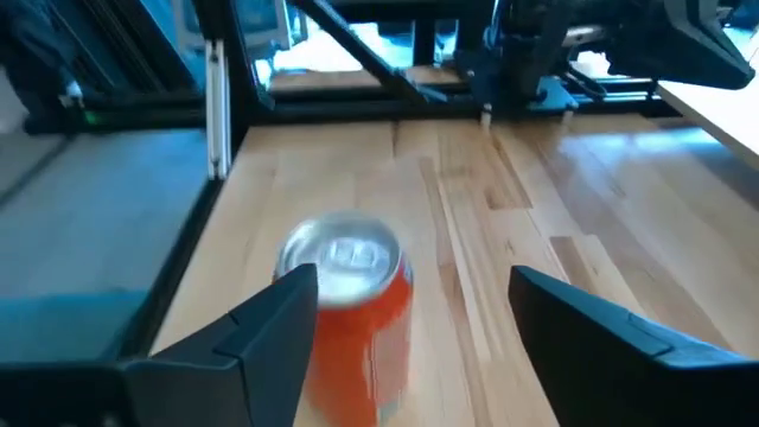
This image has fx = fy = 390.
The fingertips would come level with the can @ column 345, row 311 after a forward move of 3.4 cm.
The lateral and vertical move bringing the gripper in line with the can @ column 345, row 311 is 2.7 cm to the left and 3.4 cm down.
